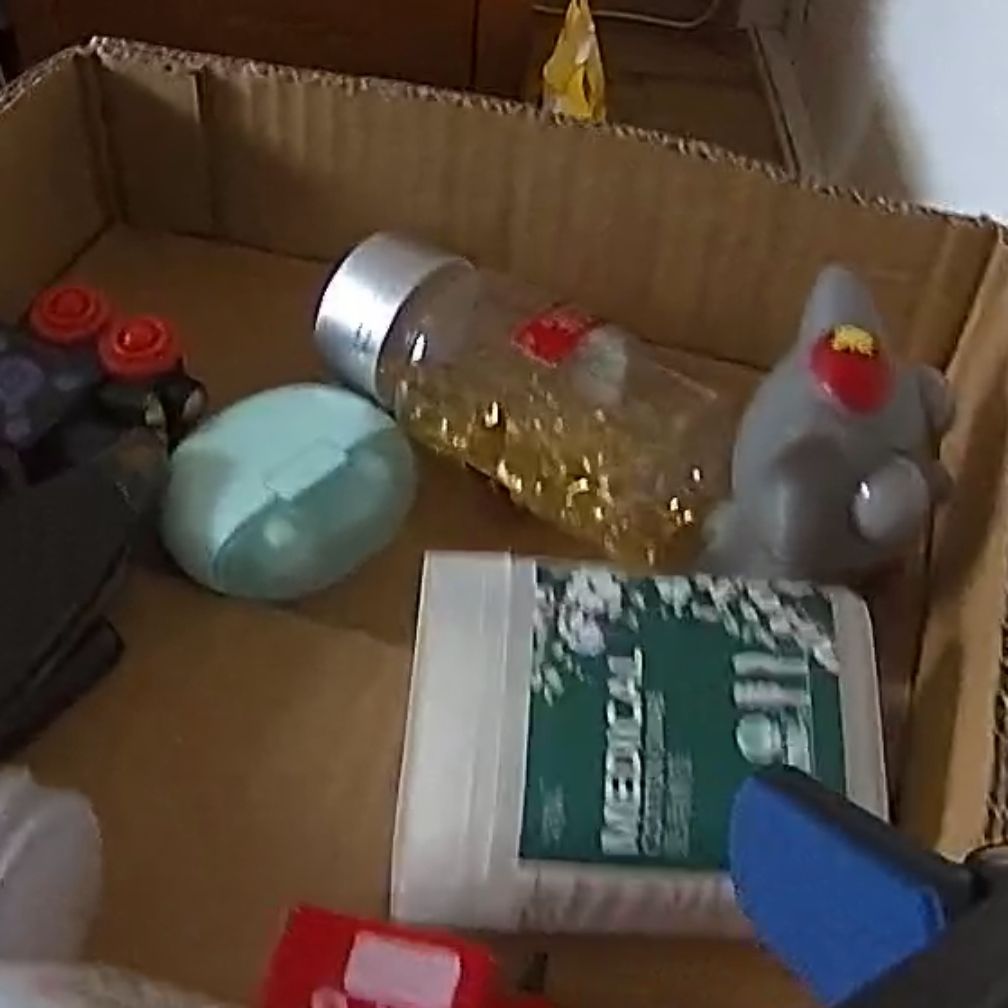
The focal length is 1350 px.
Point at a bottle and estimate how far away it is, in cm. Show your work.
Position in the image: (505, 379)
Opposite edges: (479, 470), (572, 307)
Size in the image = sqrt((572 - 479)**2 + (470 - 307)**2) = 188 px
Actual size ~ 4.1 cm
Distance from the camera = focal length * actual size / size in the image = 1350 * 4.1 / 188 = 29.4 cm
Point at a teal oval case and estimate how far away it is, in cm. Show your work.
Position in the image: (294, 484)
Opposite edges: (180, 567), (389, 418)
Size in the image = sqrt((389 - 180)**2 + (567 - 418)**2) = 257 px
Actual size ~ 5.7 cm
Distance from the camera = focal length * actual size / size in the image = 1350 * 5.7 / 257 = 29.9 cm
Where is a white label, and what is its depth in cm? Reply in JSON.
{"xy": [395, 972], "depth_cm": 21.0}
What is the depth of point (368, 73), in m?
1.18
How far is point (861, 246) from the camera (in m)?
0.30
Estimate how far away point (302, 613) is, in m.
0.29
